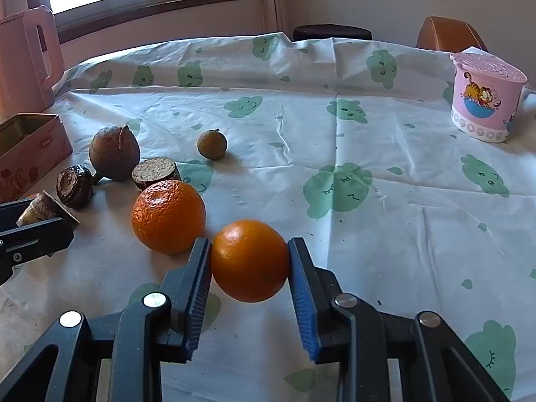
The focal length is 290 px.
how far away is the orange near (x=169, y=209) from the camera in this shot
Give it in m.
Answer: about 0.15 metres
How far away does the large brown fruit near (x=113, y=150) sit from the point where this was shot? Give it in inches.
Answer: about 8 inches
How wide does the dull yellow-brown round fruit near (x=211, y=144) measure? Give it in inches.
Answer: about 1 inch
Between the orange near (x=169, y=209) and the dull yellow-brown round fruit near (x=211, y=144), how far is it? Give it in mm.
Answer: about 100 millimetres
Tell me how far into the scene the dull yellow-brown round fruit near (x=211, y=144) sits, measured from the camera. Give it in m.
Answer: about 0.24 metres
